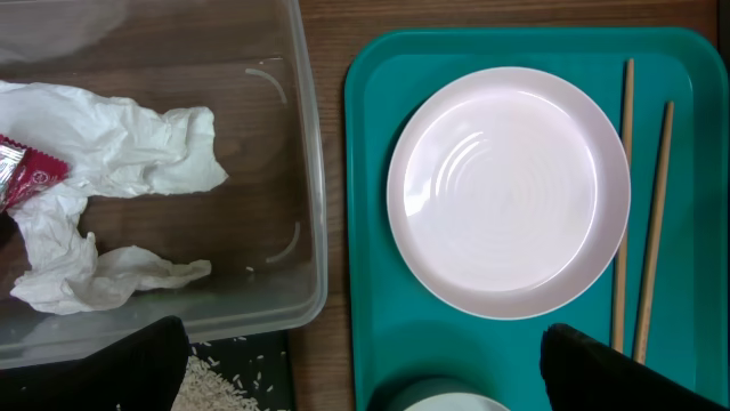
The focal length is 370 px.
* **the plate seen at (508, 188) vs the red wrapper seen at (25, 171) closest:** The red wrapper.
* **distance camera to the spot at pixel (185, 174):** 262 millimetres.
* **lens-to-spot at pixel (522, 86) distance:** 279 millimetres.
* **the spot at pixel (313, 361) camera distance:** 290 millimetres.
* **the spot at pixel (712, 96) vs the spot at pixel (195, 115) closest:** The spot at pixel (195, 115).
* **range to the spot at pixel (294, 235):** 283 millimetres.
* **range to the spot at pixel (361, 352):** 284 millimetres.
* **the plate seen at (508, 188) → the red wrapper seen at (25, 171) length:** 326 millimetres.
